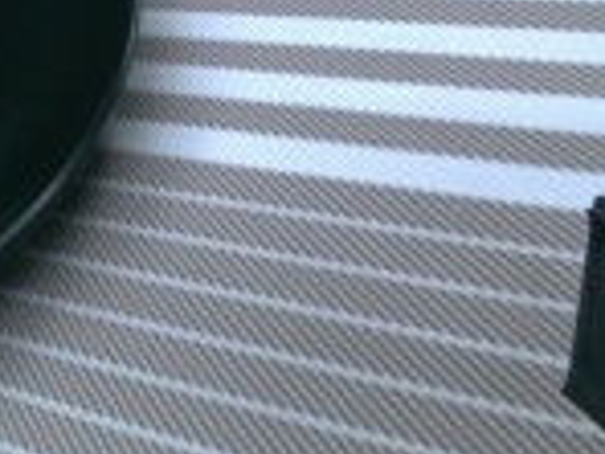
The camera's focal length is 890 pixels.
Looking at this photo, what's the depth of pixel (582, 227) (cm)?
About 20.6 cm.
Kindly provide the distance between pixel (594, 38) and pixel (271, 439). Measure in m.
About 0.132 m.
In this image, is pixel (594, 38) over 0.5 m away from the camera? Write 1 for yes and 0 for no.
0
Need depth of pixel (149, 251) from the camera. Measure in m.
About 0.228 m.
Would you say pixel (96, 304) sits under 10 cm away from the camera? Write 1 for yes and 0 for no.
0
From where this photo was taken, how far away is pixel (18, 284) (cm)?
About 23.1 cm.
